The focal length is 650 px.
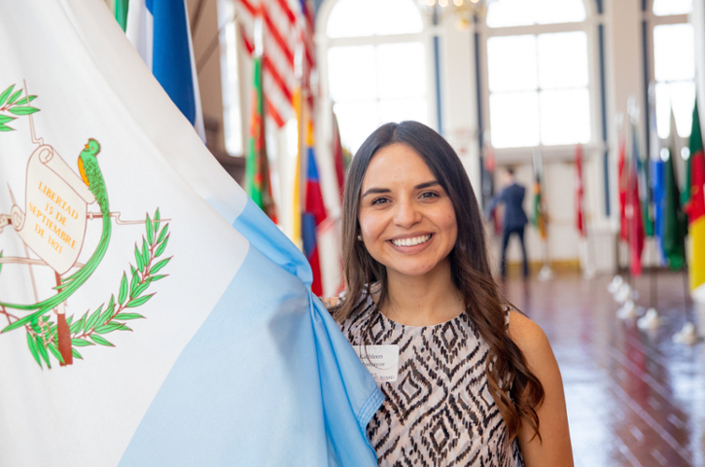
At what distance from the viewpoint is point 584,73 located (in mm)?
13724

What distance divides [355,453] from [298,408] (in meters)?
0.16

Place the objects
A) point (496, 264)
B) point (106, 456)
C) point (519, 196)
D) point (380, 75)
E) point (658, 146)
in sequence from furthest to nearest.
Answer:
point (380, 75) → point (519, 196) → point (658, 146) → point (496, 264) → point (106, 456)

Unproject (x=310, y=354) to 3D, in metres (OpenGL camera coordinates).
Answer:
(-0.08, -0.23, -1.22)

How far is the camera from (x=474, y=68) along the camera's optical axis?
13617mm

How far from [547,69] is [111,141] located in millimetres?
13855

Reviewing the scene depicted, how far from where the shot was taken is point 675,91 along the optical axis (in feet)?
44.7

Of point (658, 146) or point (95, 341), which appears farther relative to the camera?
point (658, 146)

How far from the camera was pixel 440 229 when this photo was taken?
1.43 meters

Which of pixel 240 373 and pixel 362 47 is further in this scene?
pixel 362 47

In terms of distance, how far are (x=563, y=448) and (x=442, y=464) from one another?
0.97 ft

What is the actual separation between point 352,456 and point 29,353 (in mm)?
606

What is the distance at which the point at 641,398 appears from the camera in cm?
503

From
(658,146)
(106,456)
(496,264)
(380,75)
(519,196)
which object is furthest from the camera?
(380,75)

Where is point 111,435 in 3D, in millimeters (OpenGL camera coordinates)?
(-423, -353, -1135)

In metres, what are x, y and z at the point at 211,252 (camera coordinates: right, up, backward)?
(-0.26, -0.03, -1.18)

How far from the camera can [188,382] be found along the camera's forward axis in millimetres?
1152

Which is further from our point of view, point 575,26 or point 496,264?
point 575,26

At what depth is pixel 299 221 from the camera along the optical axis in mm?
4549

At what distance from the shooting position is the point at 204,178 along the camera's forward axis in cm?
124

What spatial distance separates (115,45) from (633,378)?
545 centimetres

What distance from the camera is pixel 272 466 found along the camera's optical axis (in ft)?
3.67

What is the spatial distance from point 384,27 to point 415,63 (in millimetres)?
1029
